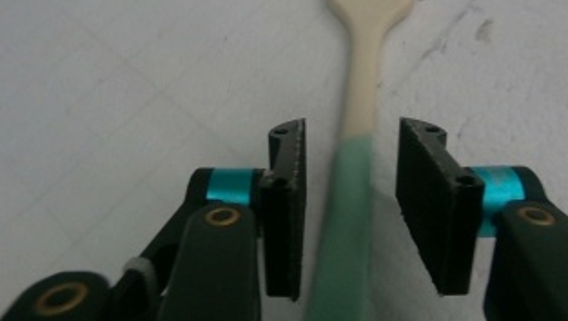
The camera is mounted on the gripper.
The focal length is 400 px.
which one is more distant the pastry brush at (360, 138) or the spot at (78, 60) The spot at (78, 60)
For this image, determine the depth of the spot at (458, 78). 12.3 centimeters
Along the viewing direction, how far away is the spot at (352, 98)? 11.9 centimeters
What's the depth to the spot at (278, 262)? 7.4 centimeters
How far does the spot at (458, 111) lie from the point of view of this shot? 11.8 centimeters
Estimate the distance between the camera and the spot at (331, 104). 12.0 centimeters
What depth would a depth sensor at the camera report for the spot at (343, 29)? 13.2 centimeters
